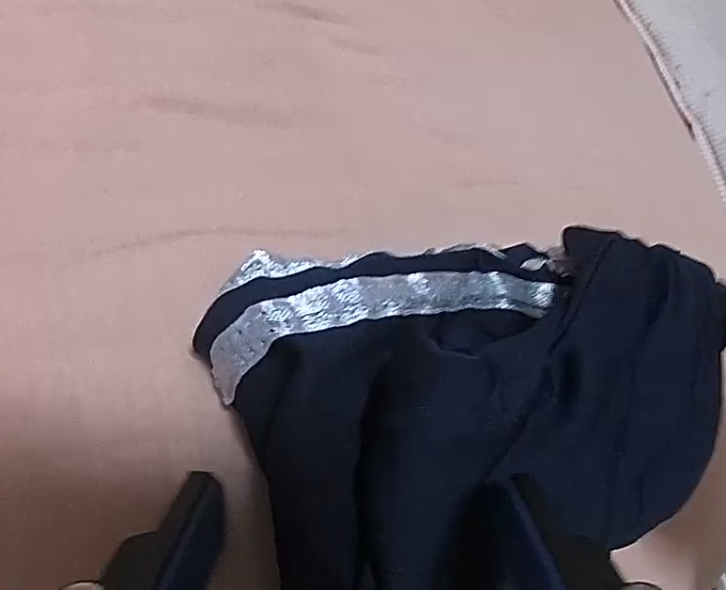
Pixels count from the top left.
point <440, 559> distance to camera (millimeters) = 122
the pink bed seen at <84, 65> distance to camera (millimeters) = 170
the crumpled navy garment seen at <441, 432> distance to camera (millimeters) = 127
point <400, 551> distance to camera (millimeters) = 119
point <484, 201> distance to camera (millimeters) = 267
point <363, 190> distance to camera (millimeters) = 224
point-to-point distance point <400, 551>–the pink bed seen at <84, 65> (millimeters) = 176
